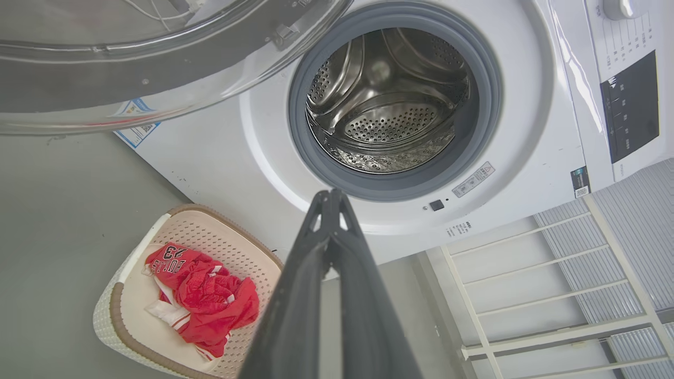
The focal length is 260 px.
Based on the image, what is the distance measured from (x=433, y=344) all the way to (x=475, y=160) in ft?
4.488

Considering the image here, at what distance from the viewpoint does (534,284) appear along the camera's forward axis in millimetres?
1287

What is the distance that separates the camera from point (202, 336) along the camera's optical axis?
439 millimetres

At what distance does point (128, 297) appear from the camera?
426 millimetres

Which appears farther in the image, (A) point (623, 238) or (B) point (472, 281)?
(B) point (472, 281)

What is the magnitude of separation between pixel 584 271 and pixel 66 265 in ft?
5.958

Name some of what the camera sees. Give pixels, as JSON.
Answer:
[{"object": "dark display panel", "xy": [629, 108]}]

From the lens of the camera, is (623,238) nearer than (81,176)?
No

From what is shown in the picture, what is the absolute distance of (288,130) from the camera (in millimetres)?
473

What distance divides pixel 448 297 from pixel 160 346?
1565mm

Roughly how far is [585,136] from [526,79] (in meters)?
0.138

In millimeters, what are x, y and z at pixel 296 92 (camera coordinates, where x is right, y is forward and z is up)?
(-65, 430, 148)

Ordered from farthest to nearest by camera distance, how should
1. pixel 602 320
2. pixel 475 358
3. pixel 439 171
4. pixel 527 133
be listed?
pixel 475 358, pixel 602 320, pixel 439 171, pixel 527 133

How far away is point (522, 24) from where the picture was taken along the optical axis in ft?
1.087

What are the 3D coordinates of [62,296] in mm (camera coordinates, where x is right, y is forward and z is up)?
(-415, 368, -176)

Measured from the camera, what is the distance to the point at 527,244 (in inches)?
53.52

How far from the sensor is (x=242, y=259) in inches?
21.43

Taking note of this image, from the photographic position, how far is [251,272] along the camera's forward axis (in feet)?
1.851
